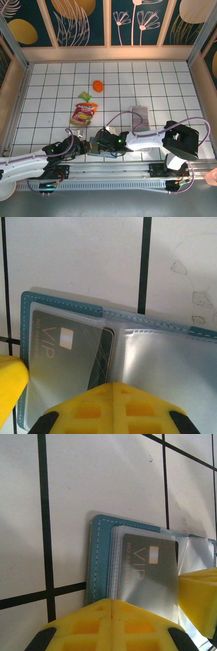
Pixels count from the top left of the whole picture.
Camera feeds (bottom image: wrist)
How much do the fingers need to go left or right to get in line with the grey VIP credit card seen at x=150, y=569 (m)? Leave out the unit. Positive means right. 0.026
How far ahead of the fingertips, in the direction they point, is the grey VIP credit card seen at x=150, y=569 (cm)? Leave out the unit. 2.5
